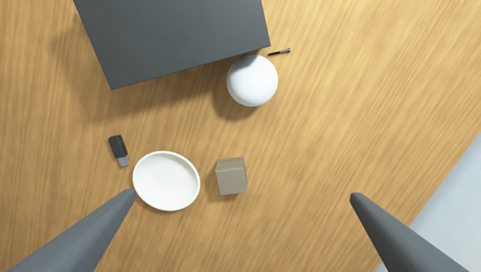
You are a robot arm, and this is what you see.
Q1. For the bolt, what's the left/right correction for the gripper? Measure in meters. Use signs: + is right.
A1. 0.050

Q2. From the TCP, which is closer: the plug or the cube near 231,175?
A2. cube

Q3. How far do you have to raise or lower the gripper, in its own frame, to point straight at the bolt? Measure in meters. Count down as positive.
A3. -0.055

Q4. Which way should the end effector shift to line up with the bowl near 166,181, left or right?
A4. left

